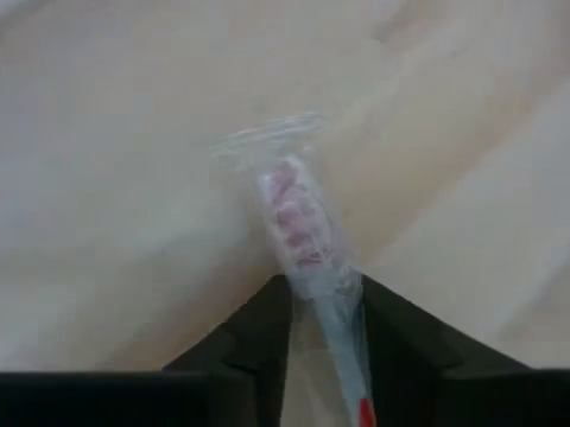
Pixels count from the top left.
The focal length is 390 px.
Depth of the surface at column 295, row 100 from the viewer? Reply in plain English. Close to 4.7 inches.
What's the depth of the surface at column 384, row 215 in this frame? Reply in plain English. It's about 4.6 inches away.
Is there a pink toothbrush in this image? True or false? True
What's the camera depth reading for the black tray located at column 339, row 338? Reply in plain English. I don't see the black tray anywhere in the frame.
